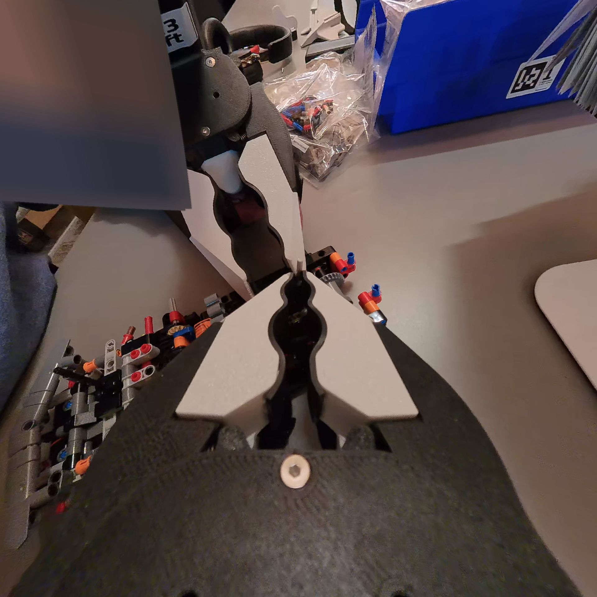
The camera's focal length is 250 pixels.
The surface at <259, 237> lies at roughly 25.1 cm from the camera.
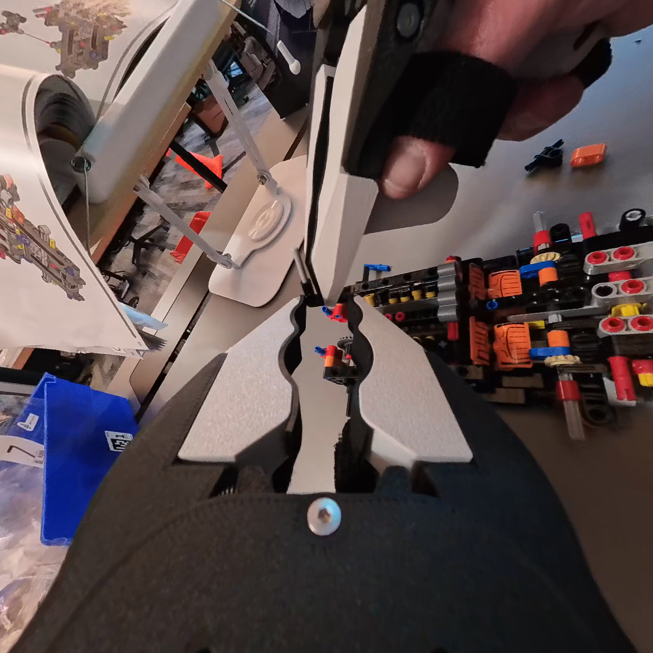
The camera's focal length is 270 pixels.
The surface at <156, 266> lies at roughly 316.3 cm from the camera.
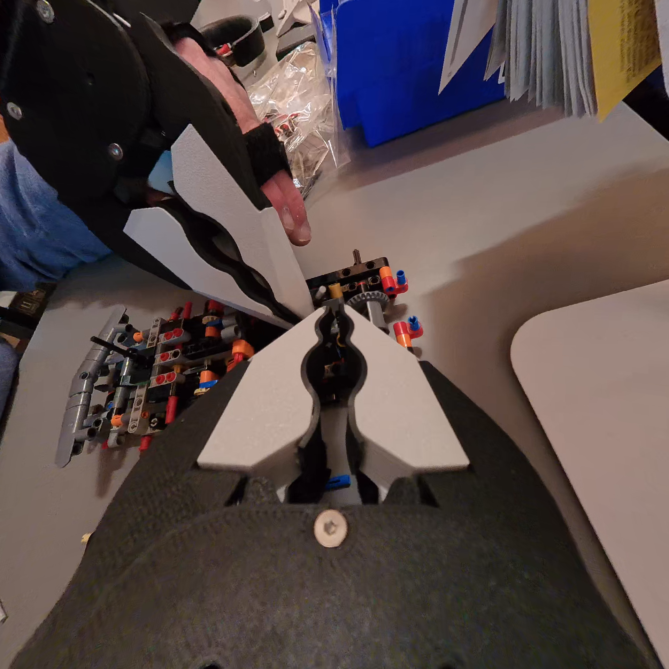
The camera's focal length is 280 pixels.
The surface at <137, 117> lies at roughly 11.0 cm from the camera.
